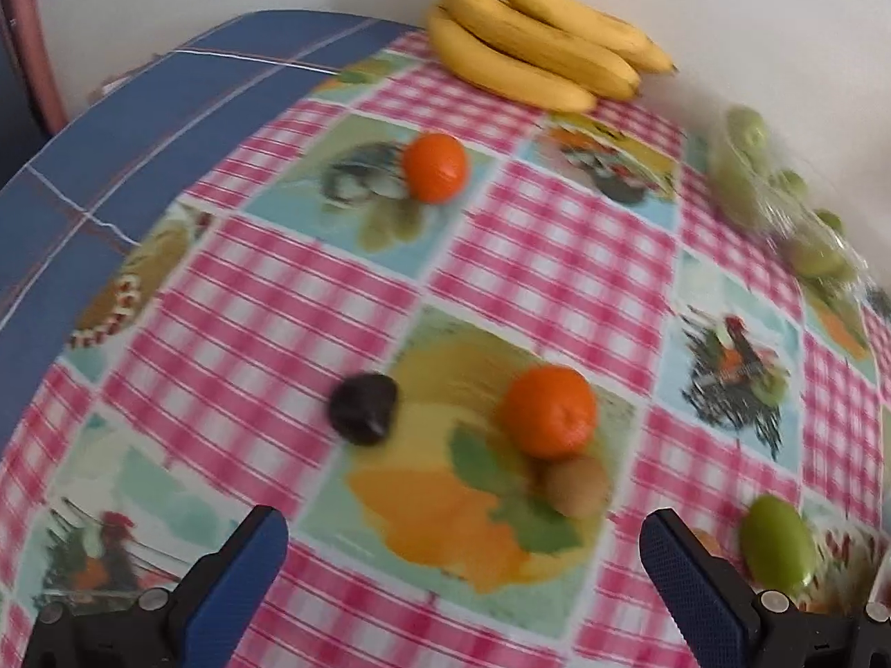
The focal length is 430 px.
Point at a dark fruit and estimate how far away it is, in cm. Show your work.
Pixel: (362, 404)
Endpoints: (353, 443), (370, 372)
Apparent span = √((370 - 353)² + (443 - 372)²) = 73 px
Actual span ≈ 2.7 cm
Distance = focal length × actual span / apparent span = 430 × 2.7 / 73 = 15.9 cm
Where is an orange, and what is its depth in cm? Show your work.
Pixel: (547, 410)
Endpoints: (522, 374), (579, 451)
Apparent span = √((579 - 522)² + (451 - 374)²) = 96 px
Actual span ≈ 3.7 cm
Distance = focal length × actual span / apparent span = 430 × 3.7 / 96 = 16.6 cm
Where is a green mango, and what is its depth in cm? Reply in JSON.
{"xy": [777, 545], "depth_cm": 14.6}
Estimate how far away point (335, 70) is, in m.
0.281
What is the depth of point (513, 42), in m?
0.254
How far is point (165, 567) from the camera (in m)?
0.131
